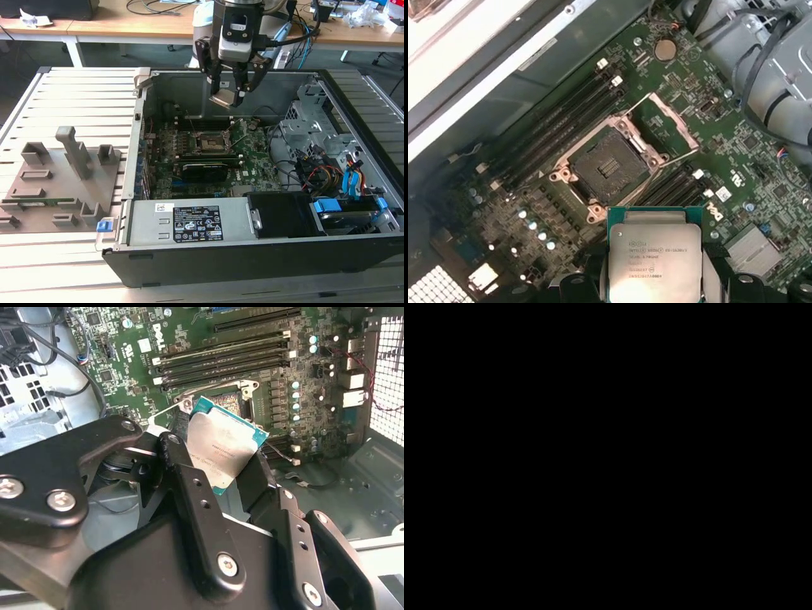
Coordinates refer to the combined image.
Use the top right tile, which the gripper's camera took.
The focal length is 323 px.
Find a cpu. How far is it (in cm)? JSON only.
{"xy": [656, 261], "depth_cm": 14.4}
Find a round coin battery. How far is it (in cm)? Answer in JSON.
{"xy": [664, 48], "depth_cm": 30.5}
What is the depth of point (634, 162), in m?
0.313
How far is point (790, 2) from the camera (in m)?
0.259
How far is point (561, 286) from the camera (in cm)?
10.3
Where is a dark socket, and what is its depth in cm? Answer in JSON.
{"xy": [602, 168], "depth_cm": 31.5}
